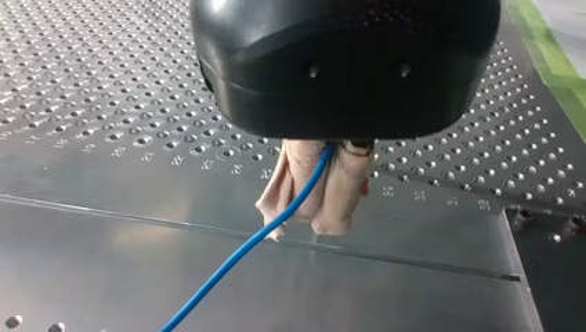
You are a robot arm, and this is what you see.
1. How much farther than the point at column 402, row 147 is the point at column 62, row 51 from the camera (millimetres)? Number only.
74
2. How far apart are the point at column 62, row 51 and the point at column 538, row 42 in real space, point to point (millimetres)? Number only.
496
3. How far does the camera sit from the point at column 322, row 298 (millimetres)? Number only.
206
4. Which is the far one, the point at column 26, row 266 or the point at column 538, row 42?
point at column 538, row 42
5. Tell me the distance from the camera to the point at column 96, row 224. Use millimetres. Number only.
232
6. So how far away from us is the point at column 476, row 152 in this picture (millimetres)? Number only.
307
